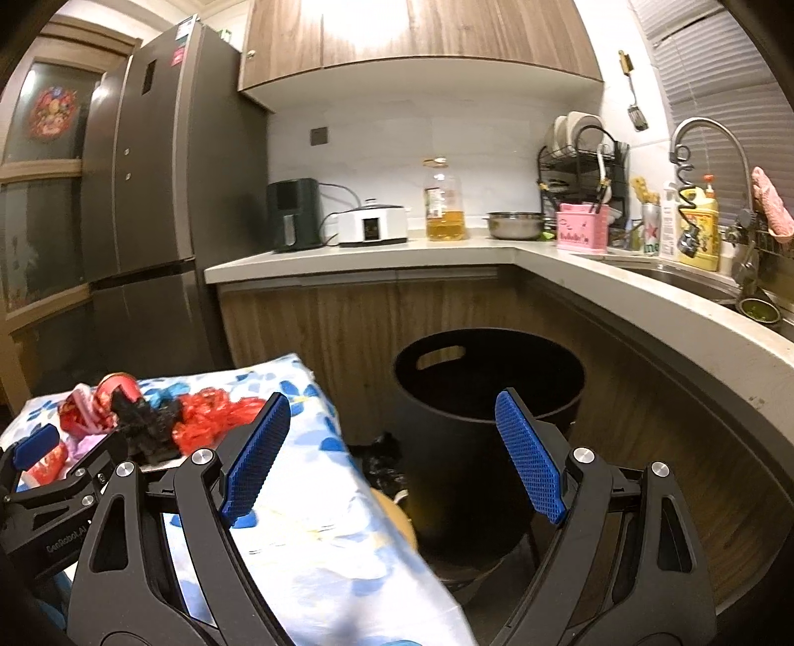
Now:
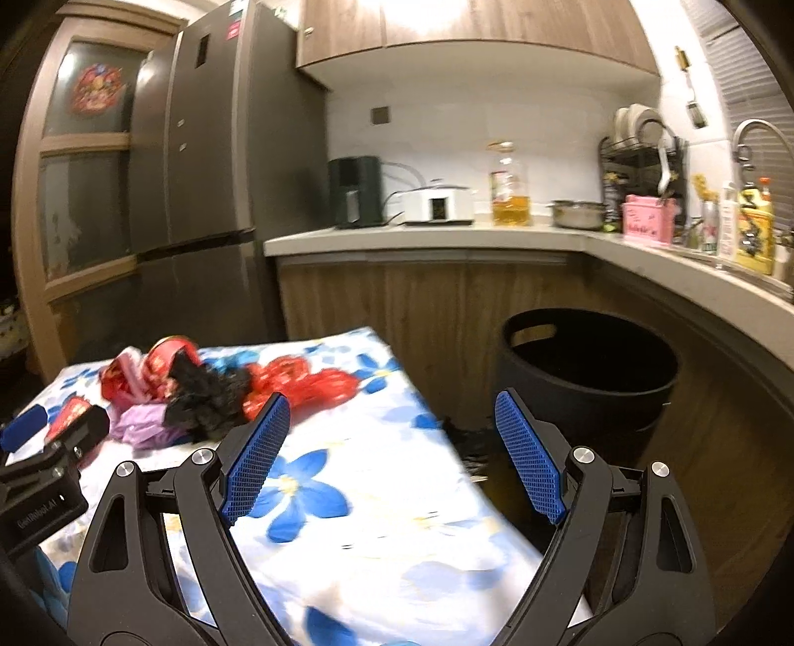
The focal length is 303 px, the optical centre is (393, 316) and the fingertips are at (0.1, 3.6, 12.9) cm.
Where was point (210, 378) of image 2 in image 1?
[142, 412]
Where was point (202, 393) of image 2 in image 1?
[139, 424]
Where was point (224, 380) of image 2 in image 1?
[155, 412]
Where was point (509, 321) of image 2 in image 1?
[410, 347]
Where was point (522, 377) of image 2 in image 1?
[404, 405]
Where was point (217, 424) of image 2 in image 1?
[153, 449]
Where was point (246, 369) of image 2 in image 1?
[179, 400]
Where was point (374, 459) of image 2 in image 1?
[281, 479]
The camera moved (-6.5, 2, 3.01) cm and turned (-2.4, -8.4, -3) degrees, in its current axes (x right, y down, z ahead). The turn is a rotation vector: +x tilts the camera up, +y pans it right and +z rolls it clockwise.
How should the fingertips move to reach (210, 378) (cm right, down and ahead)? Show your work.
Same point in image 1: (142, 412)
Lens distortion: too large to triangulate
Depth ~ 23.1 cm
Right of the camera ~ -16.4 cm
Down from the camera ~ 5.6 cm
From the fingertips = (right, down, depth) - fingertips = (-16.4, 5.6, 23.1) - (0.1, 3.6, 12.9) = (-16.5, 2.0, 10.2) cm
Between the fingers? no
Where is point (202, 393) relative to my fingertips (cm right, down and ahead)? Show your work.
Same point in image 1: (139, 424)
Lens distortion: too large to triangulate
Depth ~ 22.8 cm
Right of the camera ~ -17.2 cm
Down from the camera ~ 7.0 cm
From the fingertips = (right, down, depth) - fingertips = (-17.2, 7.0, 22.8) - (0.1, 3.6, 12.9) = (-17.3, 3.4, 9.9) cm
Between the fingers? no
